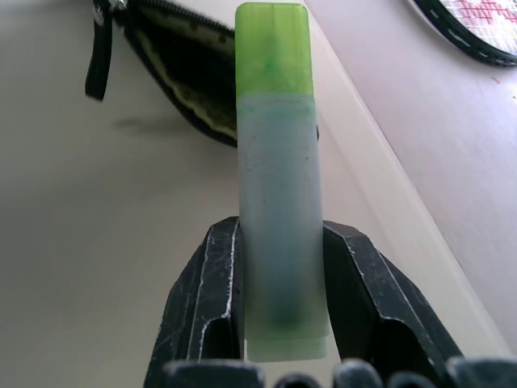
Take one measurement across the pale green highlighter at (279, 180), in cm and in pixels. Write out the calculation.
Real size ≈ 2.2 cm
Endpoints: (240, 183), (319, 179)
Size in the image = sqrt((319 - 240)^2 + (183 - 179)^2) = 79 px
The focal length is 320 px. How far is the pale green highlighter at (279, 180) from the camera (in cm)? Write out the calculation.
Depth = focal length * real size / size in the image = 320 * 2.2 / 79 = 8.9 cm
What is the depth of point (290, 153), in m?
0.087
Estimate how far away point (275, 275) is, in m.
0.083
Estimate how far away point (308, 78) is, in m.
0.091
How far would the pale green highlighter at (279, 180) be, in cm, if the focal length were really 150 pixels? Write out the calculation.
Depth = focal length * real size / size in the image = 150 * 2.2 / 79 = 4.2 cm
